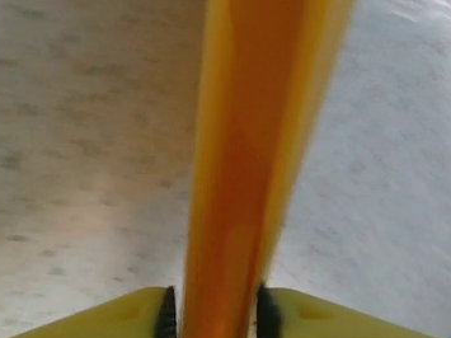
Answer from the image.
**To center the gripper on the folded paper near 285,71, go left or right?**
Right

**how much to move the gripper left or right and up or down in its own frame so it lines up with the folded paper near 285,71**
Right 0.014 m and up 0.036 m

